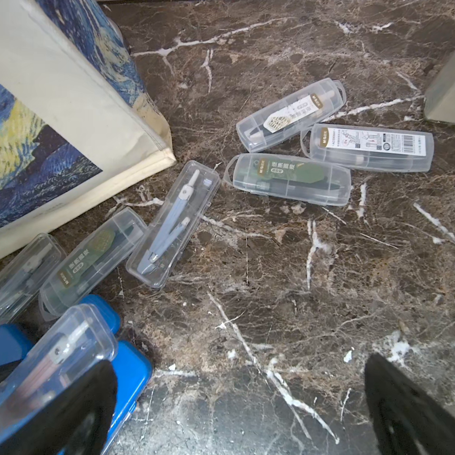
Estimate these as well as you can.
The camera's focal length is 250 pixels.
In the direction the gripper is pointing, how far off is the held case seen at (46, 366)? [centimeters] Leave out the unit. 6.2
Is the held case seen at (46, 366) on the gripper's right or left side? left
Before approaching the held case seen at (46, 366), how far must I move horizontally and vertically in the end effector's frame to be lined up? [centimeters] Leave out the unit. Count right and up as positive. (-14.5, -8.5)
